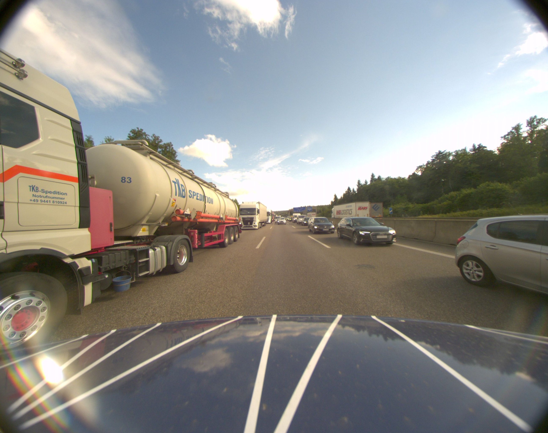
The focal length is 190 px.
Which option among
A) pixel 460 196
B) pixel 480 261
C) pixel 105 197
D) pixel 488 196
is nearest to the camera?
pixel 480 261

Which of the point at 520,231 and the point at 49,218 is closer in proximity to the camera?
the point at 49,218

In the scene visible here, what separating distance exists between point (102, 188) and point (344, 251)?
8.89 m

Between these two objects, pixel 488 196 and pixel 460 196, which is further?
pixel 460 196

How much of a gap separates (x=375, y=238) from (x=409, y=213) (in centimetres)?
5443

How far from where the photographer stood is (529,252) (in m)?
3.11

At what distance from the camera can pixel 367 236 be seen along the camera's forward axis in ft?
30.2

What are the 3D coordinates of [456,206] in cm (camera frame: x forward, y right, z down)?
(4225, 3974, -258)

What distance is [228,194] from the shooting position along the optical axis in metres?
14.2

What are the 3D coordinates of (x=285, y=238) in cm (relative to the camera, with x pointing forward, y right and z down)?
(1511, 79, 156)

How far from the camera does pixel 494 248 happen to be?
142 inches

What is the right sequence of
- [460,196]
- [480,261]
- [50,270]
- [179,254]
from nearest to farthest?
[50,270] → [480,261] → [179,254] → [460,196]

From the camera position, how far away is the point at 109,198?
4251 millimetres

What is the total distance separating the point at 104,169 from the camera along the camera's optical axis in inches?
170

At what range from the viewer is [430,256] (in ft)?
24.2

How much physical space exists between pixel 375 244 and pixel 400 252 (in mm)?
1069

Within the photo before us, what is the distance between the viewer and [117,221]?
4.39 metres

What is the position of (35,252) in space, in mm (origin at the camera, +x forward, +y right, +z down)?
(2314, -2885, 403)

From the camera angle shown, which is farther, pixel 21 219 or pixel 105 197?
pixel 105 197

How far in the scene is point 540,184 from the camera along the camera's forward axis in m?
26.8

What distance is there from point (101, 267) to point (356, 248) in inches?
375

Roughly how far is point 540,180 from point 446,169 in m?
58.6

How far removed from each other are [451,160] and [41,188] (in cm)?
10631
